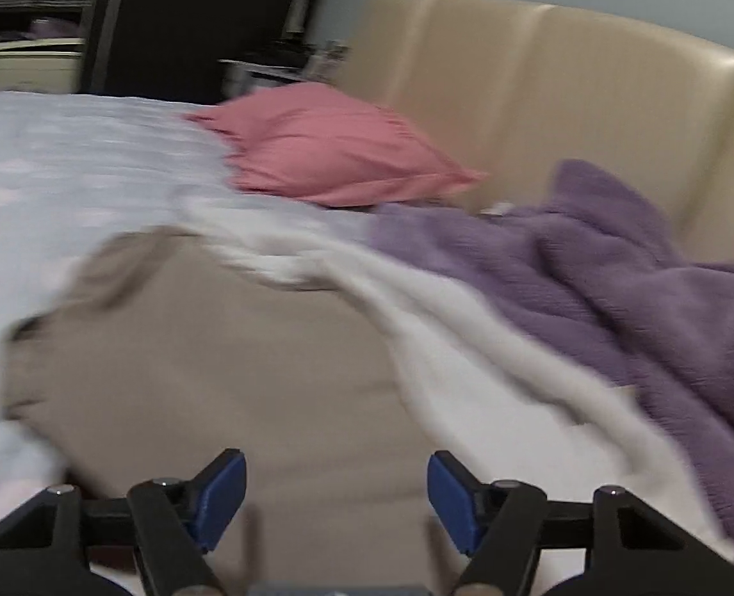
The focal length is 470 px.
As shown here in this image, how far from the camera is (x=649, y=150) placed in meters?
0.611

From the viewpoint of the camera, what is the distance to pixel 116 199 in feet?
1.998

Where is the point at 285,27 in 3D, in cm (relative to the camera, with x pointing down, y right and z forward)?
(-137.9, -38.4, 213.4)

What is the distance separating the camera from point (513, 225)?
65.6 centimetres

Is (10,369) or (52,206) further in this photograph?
(52,206)

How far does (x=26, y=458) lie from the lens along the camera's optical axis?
23.8cm

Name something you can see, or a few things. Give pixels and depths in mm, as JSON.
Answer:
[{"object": "pink pillow", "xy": [335, 150], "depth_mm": 798}, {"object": "cream headboard", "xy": [571, 93], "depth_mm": 746}, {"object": "purple fleece", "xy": [699, 324], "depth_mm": 374}, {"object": "beige garment", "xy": [233, 362], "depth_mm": 247}]

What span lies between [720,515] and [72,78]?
2666 millimetres

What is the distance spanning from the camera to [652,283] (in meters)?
0.435

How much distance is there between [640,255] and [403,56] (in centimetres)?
100.9

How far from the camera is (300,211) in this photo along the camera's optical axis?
0.744 m

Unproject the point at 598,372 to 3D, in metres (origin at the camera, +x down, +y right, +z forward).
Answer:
(0.067, 0.223, 0.422)

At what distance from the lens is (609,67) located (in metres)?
0.673

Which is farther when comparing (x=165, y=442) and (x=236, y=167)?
(x=236, y=167)

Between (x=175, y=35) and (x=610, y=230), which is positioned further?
(x=175, y=35)

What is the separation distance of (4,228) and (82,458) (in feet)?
1.409

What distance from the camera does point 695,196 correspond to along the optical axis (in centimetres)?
54.5

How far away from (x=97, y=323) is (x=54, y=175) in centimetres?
48.8
